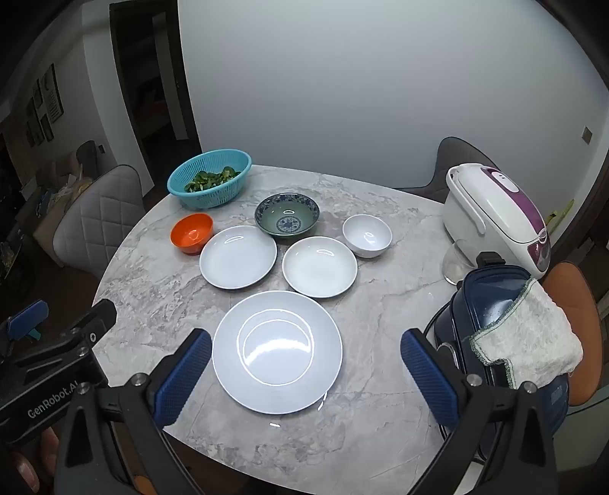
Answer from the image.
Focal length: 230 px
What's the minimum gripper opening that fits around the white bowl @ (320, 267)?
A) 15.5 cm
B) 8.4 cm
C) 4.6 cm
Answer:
A
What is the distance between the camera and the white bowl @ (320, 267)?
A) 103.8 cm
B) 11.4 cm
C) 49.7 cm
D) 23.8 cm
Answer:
C
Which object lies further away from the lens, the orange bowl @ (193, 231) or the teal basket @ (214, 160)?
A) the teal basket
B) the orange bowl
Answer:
A
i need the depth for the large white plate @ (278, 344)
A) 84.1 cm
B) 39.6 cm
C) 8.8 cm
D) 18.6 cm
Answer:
B
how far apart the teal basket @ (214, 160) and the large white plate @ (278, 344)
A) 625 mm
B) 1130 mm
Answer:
A
